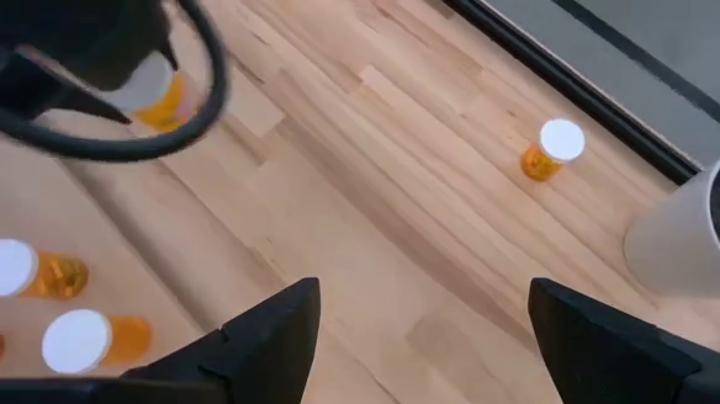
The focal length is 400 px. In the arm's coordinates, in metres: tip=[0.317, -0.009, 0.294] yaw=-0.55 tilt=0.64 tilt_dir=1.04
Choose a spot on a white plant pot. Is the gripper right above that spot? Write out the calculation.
White plant pot: at (681, 264)
Spot straight below the gripper: (406, 326)
Error right in the image ≈ 0.236 m
Error up in the image ≈ 0.050 m
Image right, in the arm's axes = (cos(yaw), sin(yaw)) = (cos(-0.55), sin(-0.55)) = (0.853, -0.523)
Image up, in the arm's axes = (-sin(yaw), cos(yaw)) = (0.523, 0.853)
Move = error right * image right + error up * image up = 0.236 * (0.853, -0.523) + 0.050 * (0.523, 0.853) = (0.227, -0.081) m
Goal = tip + move = (0.317, -0.009) + (0.227, -0.081) = (0.544, -0.090) m
Distance to move = sqrt(0.227^2 + (-0.081)^2) = 0.241 m
Lined up (within 0.02 m)? 0.241 >= 0.02, so no
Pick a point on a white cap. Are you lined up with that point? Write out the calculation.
White cap: at (78, 336)
Spot straight below the gripper: (406, 326)
Error right in the image ≈ -0.244 m
Error up in the image ≈ -0.013 m
Image right, in the arm's axes = (cos(yaw), sin(yaw)) = (cos(-0.55), sin(-0.55)) = (0.853, -0.523)
Image up, in the arm's axes = (-sin(yaw), cos(yaw)) = (0.523, 0.853)
Move = error right * image right + error up * image up = -0.244 * (0.853, -0.523) + (-0.013) * (0.523, 0.853) = (-0.215, 0.117) m
Goal = tip + move = (0.317, -0.009) + (-0.215, 0.117) = (0.102, 0.108) m
Distance to move = sqrt((-0.215)^2 + 0.117^2) = 0.245 m
Lined up (within 0.02 m)? 0.245 >= 0.02, so no
